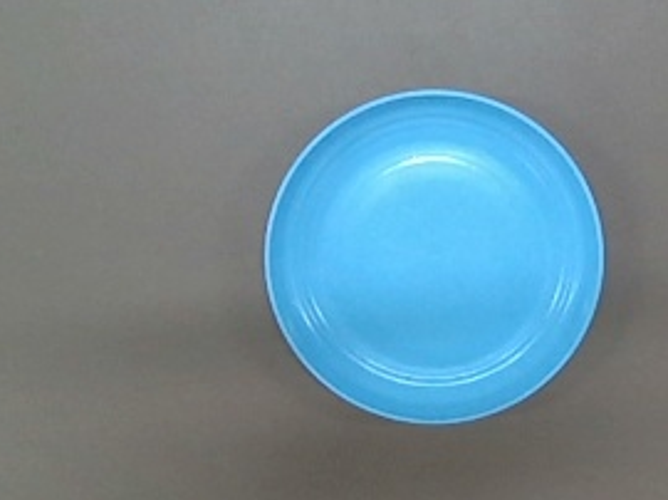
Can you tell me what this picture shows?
It shows a single shiny, round blue plate on a plain grey-brown surface, seen from above.
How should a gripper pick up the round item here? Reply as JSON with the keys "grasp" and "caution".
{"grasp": "pinch the raised rim from one side", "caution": "keep it level and grip gently, as the glossy surface may slip"}
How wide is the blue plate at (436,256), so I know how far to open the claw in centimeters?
19.8 cm.
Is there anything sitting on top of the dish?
No, the dish is empty, with nothing resting on it.
